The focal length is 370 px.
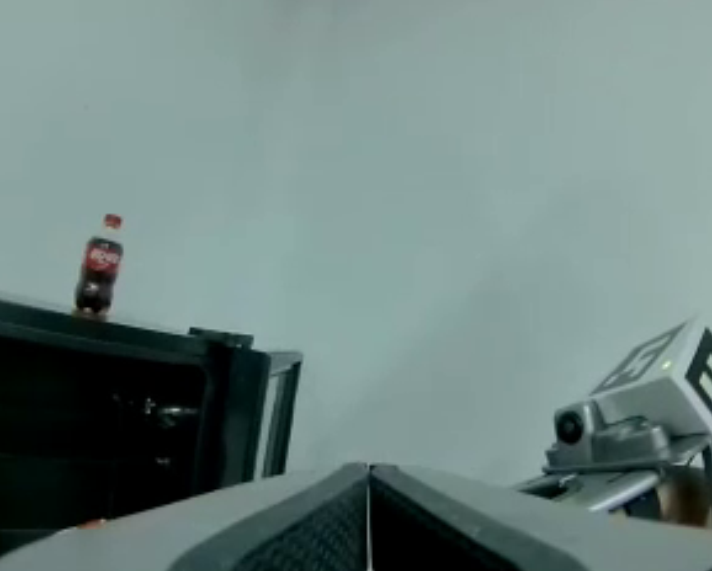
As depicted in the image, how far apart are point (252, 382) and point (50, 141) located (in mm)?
613

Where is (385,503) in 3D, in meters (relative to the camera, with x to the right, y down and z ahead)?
(0.008, 0.061, 0.095)

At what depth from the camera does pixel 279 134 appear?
98.5 cm

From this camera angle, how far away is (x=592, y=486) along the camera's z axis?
0.439 ft

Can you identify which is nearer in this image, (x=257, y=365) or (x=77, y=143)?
(x=257, y=365)

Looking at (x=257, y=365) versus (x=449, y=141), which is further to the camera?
(x=449, y=141)

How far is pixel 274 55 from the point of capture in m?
1.035

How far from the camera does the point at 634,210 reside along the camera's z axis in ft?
1.927

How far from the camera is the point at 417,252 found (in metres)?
0.752

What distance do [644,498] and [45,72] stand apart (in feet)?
3.108

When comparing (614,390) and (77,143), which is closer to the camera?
(614,390)

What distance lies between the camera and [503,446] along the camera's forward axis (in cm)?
60.3

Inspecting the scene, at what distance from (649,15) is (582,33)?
0.184 meters

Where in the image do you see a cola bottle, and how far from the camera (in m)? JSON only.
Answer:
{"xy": [97, 267], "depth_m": 0.516}

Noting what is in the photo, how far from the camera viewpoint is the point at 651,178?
22.90 inches

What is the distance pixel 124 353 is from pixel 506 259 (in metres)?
0.630

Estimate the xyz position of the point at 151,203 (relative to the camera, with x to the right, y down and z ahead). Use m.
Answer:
(-0.452, -0.184, 0.756)

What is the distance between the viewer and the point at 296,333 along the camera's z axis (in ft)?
2.731
